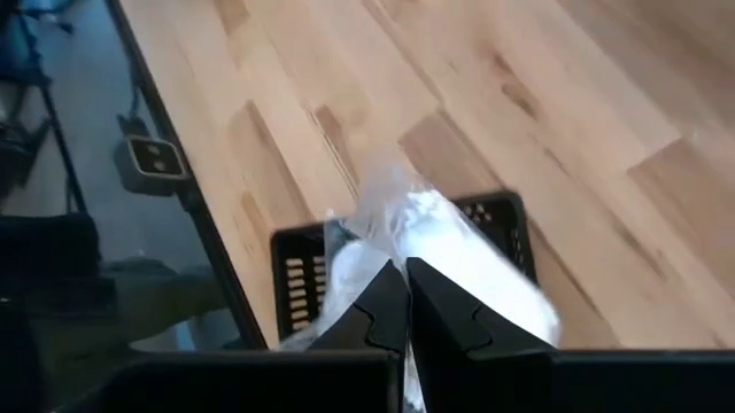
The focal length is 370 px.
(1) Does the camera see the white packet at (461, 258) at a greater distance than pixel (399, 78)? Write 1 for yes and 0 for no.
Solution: 0
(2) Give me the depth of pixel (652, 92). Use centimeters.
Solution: 20.5 centimeters.
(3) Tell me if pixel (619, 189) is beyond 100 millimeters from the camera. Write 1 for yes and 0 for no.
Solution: 1
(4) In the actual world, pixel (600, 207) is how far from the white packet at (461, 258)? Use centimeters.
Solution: 11.2 centimeters.
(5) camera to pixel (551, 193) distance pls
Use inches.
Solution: 8.8 inches.
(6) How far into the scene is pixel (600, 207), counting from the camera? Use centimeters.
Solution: 21.2 centimeters.
